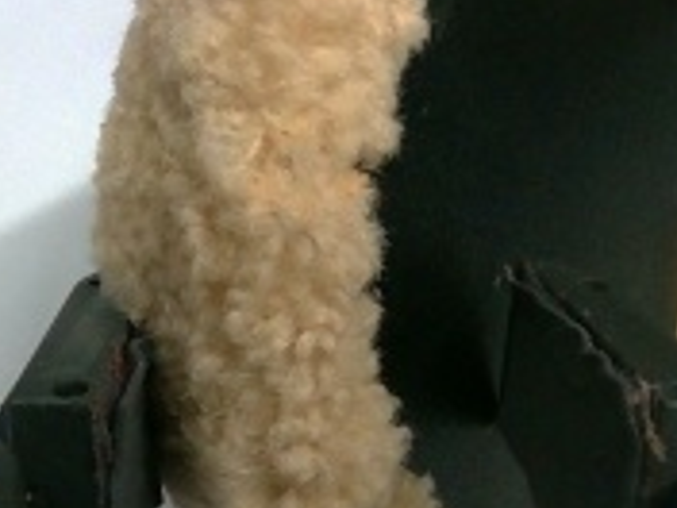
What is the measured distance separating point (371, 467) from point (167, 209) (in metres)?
0.034

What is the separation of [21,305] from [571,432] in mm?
118

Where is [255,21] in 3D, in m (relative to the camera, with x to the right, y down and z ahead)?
(-0.008, -0.021, 0.078)

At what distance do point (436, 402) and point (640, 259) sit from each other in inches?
2.72

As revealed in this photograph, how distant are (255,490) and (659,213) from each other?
10.2 cm

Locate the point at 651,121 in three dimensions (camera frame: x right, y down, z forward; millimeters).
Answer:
(50, -21, 141)

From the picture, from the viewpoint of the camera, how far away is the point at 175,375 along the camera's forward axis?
3.35 inches

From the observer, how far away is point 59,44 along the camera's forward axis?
0.708 ft

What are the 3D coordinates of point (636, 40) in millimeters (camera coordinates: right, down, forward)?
(43, -31, 127)

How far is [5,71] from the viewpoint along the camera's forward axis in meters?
0.206

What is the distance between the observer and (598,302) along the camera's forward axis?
3.75 inches

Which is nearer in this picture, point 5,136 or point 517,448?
point 517,448

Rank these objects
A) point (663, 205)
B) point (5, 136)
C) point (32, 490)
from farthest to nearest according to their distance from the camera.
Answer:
1. point (5, 136)
2. point (663, 205)
3. point (32, 490)

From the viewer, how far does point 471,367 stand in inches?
4.05

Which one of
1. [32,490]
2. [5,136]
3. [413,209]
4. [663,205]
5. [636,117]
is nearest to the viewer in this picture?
[32,490]

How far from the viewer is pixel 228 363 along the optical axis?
82 mm

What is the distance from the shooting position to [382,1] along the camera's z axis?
0.270 feet

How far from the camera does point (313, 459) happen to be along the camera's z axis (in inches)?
3.29

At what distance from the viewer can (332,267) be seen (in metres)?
0.081

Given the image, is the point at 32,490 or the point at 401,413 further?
the point at 401,413

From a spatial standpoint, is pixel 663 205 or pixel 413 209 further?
pixel 663 205

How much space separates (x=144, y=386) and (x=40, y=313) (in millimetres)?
90

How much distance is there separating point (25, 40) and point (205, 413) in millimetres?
165
